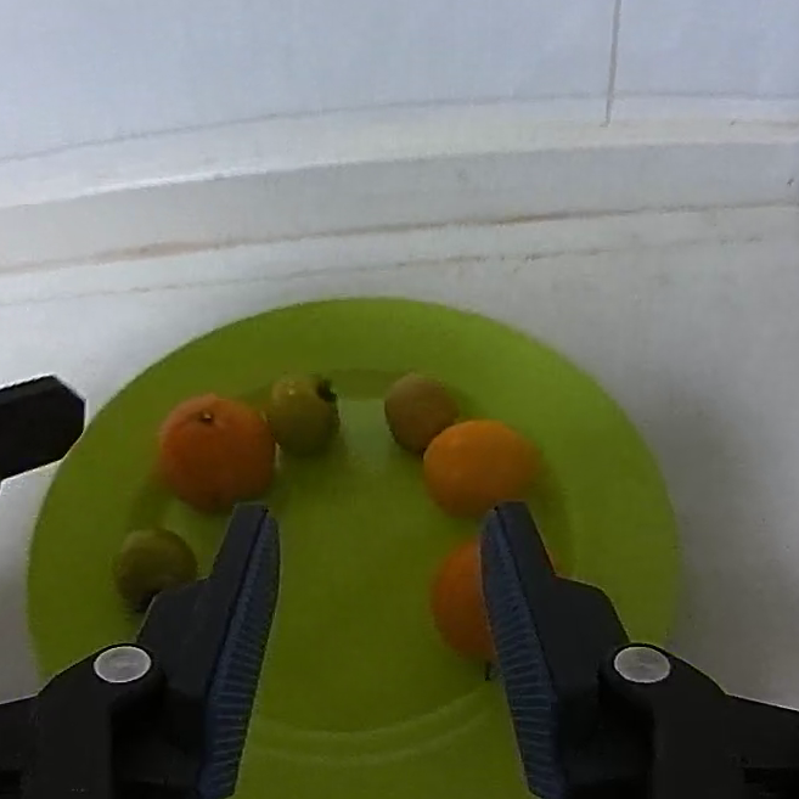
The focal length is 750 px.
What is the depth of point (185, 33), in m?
0.325
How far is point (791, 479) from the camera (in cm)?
25.7
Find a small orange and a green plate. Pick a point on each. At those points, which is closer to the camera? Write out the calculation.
Small orange: pixel (217, 448), depth ≈ 24.8 cm
Green plate: pixel (378, 743), depth ≈ 19.5 cm
Compare the depths: 19.5 < 24.8
Closer to the camera: green plate
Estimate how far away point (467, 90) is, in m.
0.354
